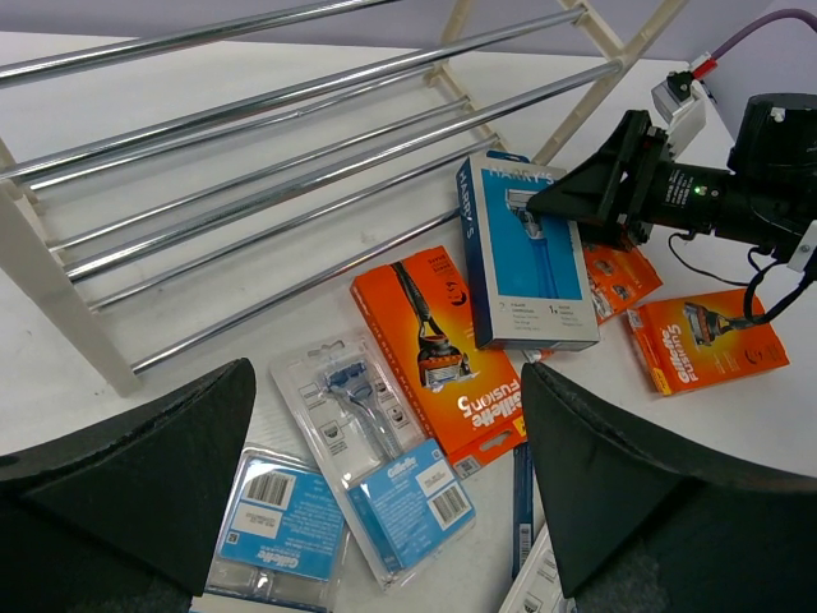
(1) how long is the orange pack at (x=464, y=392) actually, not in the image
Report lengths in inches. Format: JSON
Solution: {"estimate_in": 7.6}
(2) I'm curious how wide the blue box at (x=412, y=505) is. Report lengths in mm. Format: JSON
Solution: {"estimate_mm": 83}
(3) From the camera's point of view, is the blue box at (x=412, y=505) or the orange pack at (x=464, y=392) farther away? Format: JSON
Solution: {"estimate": "orange pack"}
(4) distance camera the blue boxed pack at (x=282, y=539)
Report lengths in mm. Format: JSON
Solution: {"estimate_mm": 356}
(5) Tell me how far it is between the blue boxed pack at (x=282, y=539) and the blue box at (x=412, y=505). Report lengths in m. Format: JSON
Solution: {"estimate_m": 0.097}
